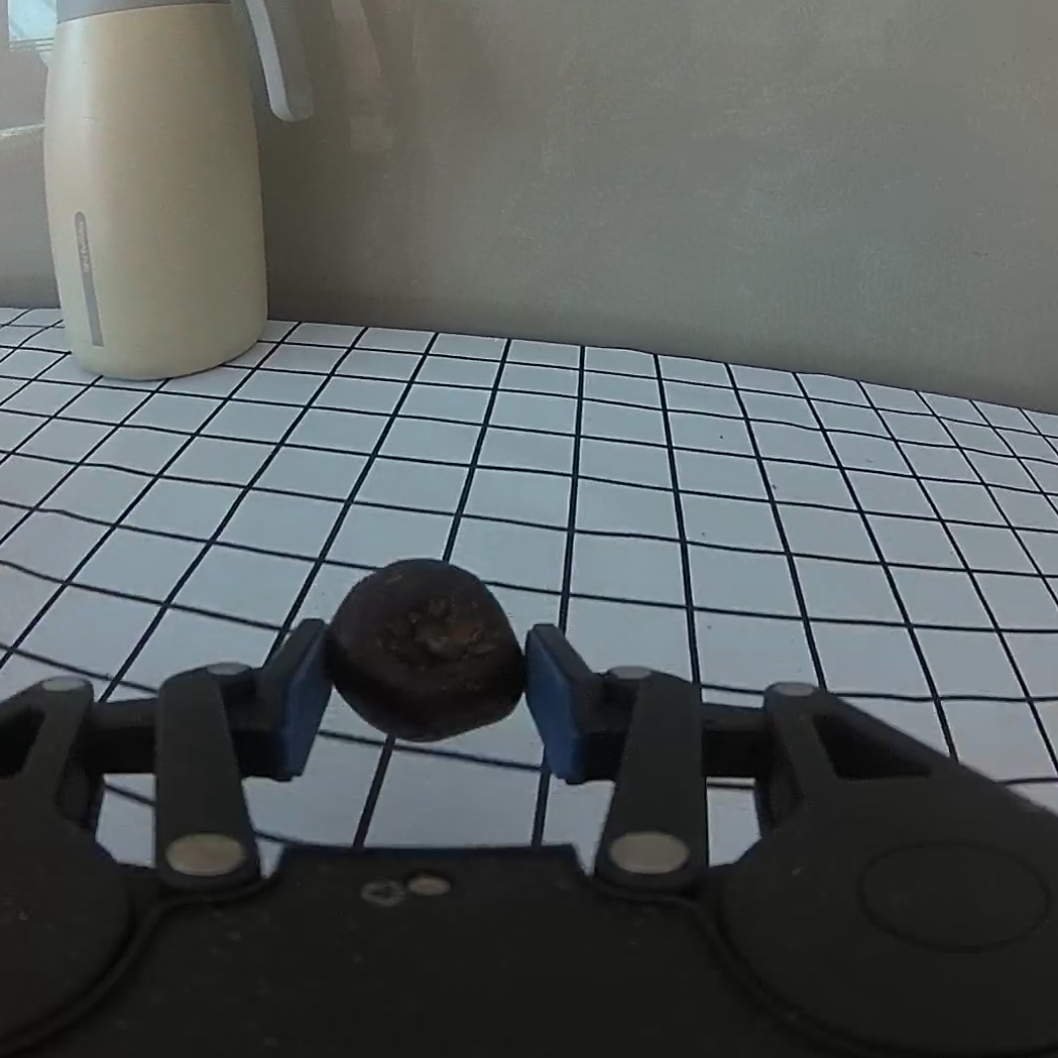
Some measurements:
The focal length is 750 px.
Q: Quick one: tapping the dark round fruit near (424, 653) to move it farther from the cream thermos jug. right or left side, as seen in the image?
A: left
Q: Pulling the cream thermos jug to centre it in the picture: is the trailing edge its right or left side?
A: left
Q: Suppose the cream thermos jug gets the label 'larger item' and the dark round fruit near (424, 653) gets 'smaller item'. Is that labeling mistaken?
A: no
Q: If you resized a life-size image of the dark round fruit near (424, 653) to match the actual dimensions of the cream thermos jug, would you be shrinking it?
A: no
Q: When rendering a z-buffer whose values increase with distance from the camera, which has the larger value, the dark round fruit near (424, 653) or the cream thermos jug?
A: the cream thermos jug
Q: Sweeping a ruler's edge top-to-bottom across the picture, which object does it meet first, the dark round fruit near (424, 653) or the cream thermos jug?
A: the cream thermos jug
